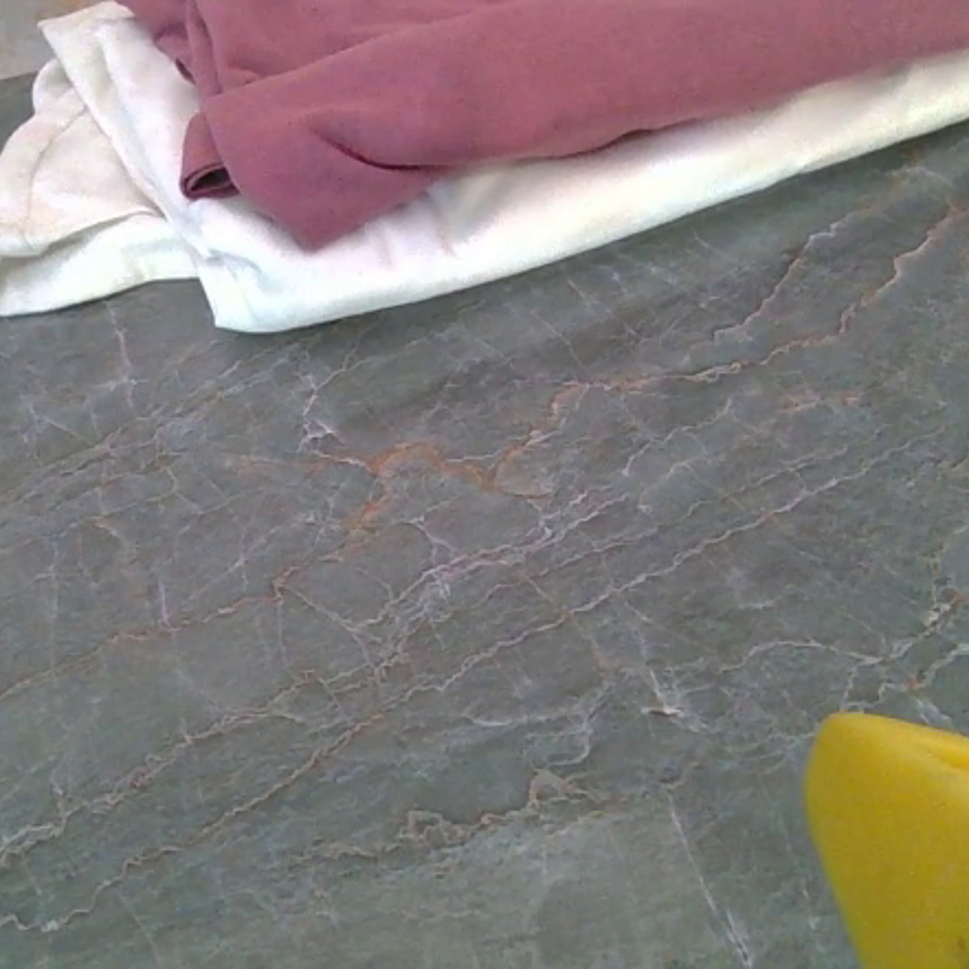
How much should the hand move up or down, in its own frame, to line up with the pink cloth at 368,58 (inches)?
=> 2.5 inches up
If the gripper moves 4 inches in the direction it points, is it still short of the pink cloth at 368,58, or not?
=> Yes
